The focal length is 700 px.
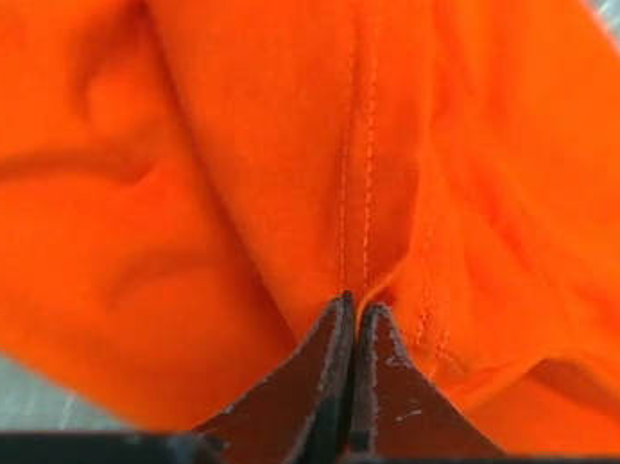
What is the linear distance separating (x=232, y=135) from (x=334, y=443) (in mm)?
119

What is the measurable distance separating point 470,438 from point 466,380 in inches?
5.06

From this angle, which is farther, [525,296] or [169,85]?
[525,296]

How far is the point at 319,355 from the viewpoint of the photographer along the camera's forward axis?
11.0 cm

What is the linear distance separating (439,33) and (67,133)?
0.372ft

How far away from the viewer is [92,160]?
0.187 meters

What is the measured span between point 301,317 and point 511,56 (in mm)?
111

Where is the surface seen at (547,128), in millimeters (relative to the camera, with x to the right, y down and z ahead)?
(78, -34, 223)

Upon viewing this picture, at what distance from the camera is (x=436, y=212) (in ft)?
0.665

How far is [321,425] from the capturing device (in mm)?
84

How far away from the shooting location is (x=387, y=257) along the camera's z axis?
19.2cm

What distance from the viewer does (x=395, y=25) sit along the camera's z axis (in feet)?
0.653

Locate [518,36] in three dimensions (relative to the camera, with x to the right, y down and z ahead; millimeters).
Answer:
(68, -64, 224)

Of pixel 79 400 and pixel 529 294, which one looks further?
pixel 529 294

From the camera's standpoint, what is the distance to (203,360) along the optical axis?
0.197 meters

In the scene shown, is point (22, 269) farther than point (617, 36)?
No

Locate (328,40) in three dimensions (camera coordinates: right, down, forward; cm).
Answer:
(0.5, -5.2, 19.2)

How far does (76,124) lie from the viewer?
0.182 metres

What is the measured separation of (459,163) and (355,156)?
0.134ft

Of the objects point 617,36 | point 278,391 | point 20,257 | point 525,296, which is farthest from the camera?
point 617,36

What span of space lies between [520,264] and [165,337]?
11.0 cm

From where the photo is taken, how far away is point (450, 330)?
199 mm

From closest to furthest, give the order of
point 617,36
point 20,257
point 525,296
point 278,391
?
point 278,391
point 20,257
point 525,296
point 617,36
